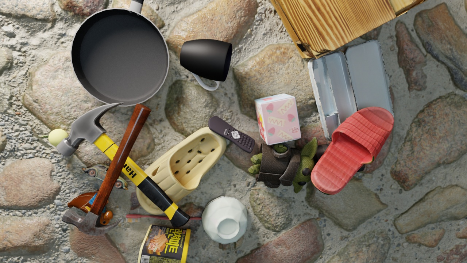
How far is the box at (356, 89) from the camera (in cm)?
79.8
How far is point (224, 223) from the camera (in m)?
0.78
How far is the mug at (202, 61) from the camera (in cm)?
73.5
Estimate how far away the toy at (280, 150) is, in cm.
77.8
